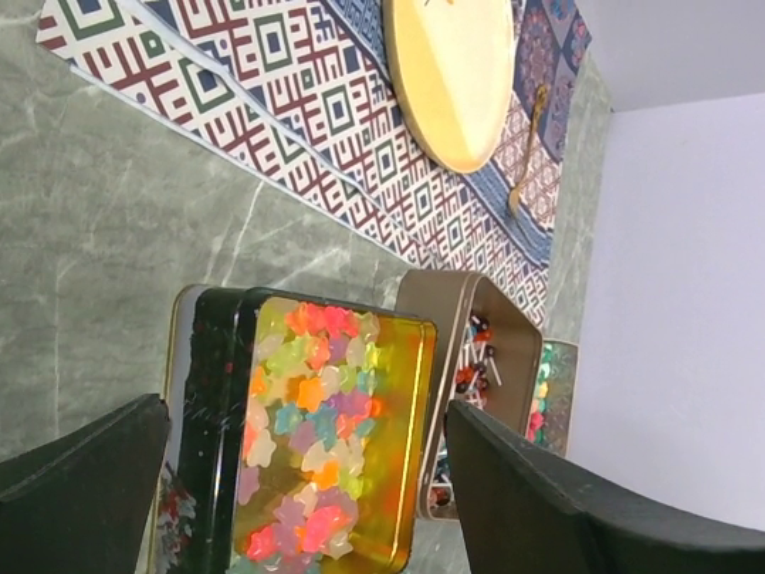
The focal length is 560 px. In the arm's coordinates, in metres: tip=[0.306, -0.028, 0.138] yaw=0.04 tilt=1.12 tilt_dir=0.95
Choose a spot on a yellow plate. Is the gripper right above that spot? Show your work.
Yellow plate: at (450, 49)
Where the gripper would land: (69, 366)
Error right in the image ≈ 0.299 m
Error up in the image ≈ 0.221 m
Image right, in the arm's axes = (cos(yaw), sin(yaw)) = (cos(0.04), sin(0.04)) = (0.999, 0.040)
Image up, in the arm's axes = (-sin(yaw), cos(yaw)) = (-0.040, 0.999)
Move = error right × image right + error up × image up = 0.299 × (0.999, 0.040) + 0.221 × (-0.040, 0.999) = (0.290, 0.233) m
Target = tip + move = (0.306, -0.028) + (0.290, 0.233) = (0.596, 0.205) m
Length of the move = √(0.290² + 0.233²) = 0.372 m
Lined up (within 0.02 m)? 0.372 ≥ 0.02, so no
